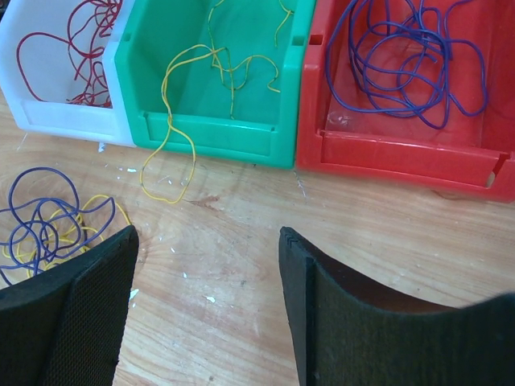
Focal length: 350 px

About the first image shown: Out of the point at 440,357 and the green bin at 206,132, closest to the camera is the point at 440,357.
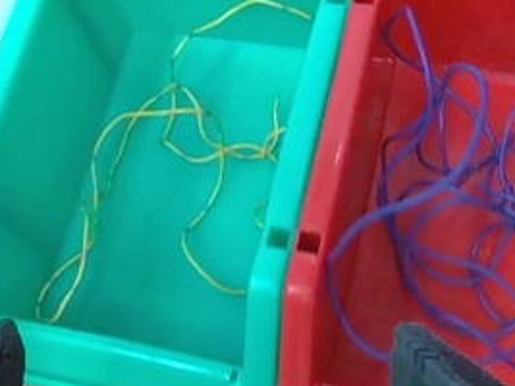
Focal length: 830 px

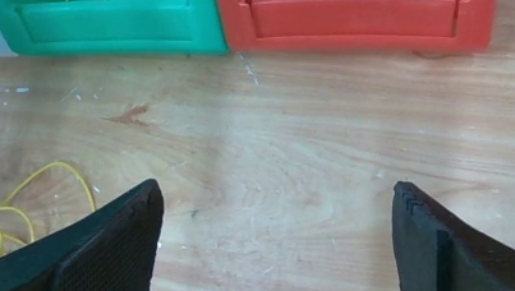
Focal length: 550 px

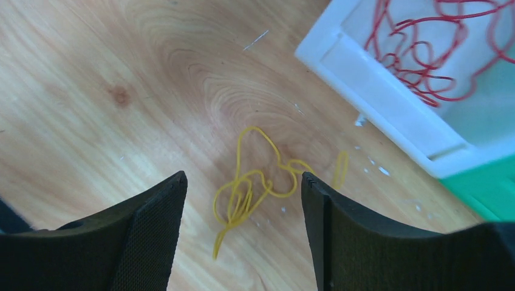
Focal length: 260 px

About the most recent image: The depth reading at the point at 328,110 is 18.8 cm.
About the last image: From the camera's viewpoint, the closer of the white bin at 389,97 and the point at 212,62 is the white bin at 389,97.
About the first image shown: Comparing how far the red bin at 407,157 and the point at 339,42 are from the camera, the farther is the point at 339,42.
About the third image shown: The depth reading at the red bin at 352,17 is 23.8 cm.
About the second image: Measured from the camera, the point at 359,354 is 30.8 cm away.
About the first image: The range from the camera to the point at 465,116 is 24.0 cm.
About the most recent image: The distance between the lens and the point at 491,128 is 13.9 cm.
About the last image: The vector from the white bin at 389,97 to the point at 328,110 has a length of 4.7 cm.
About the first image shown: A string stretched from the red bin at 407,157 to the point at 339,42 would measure 11.0 cm.
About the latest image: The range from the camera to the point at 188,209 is 19.2 cm.
